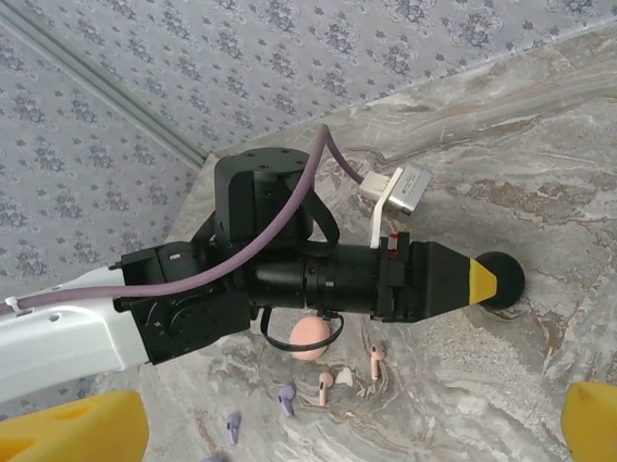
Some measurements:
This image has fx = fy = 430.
<question>Relative to the gripper in the camera image, which side does the lavender earbud at pixel (x=286, y=392) occupy, left or right?</question>
<answer>left</answer>
<question>If I widen the canvas only on the side where the pink disc at pixel (x=310, y=329) lies relative to the gripper, do I extend the left or right edge?</question>
<answer>left</answer>
